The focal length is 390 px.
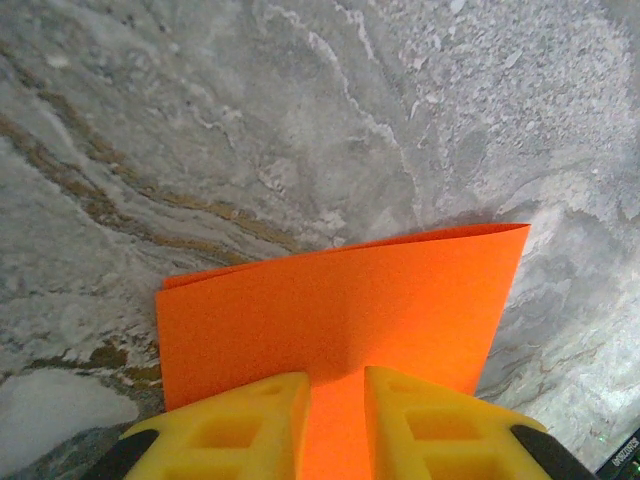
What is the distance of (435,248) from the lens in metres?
0.097

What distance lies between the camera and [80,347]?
0.061m

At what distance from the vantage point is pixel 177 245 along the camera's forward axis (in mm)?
63

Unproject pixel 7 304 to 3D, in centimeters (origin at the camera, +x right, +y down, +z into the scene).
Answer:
(-4.4, 0.9, 5.3)

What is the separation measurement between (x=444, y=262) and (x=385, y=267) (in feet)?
0.065

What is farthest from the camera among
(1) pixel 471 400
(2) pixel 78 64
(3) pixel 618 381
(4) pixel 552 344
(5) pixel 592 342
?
(3) pixel 618 381

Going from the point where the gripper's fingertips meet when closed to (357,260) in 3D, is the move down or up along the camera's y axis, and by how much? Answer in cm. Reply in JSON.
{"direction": "up", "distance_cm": 3.1}

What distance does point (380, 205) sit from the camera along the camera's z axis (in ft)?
0.277

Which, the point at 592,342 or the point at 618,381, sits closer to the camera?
the point at 592,342

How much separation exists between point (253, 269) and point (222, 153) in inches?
0.86

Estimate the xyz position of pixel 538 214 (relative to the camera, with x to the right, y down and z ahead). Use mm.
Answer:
(67, -8, 122)

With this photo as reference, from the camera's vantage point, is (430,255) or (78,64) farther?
(430,255)

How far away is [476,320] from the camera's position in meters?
0.119

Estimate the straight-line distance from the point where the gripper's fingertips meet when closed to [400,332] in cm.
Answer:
2.3

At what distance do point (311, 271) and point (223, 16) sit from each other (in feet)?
0.152

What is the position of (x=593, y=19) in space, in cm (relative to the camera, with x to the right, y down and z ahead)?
(7.0, -5.7, 10.1)

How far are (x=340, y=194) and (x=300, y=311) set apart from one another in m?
0.025

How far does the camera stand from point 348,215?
81 millimetres

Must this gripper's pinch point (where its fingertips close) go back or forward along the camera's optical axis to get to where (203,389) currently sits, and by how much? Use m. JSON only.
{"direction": "back", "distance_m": 0.017}

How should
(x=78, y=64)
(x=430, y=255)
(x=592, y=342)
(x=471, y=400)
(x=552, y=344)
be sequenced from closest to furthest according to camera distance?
(x=78, y=64) → (x=471, y=400) → (x=430, y=255) → (x=552, y=344) → (x=592, y=342)

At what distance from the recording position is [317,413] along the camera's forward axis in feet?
0.319

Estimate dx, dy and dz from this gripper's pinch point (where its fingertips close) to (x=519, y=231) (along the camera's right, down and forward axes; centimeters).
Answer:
(5.6, -3.8, 2.2)

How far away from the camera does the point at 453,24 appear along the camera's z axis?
0.077 m

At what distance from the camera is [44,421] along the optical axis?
6.2 cm

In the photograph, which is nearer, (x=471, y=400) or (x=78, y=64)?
(x=78, y=64)

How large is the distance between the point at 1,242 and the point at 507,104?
0.337ft
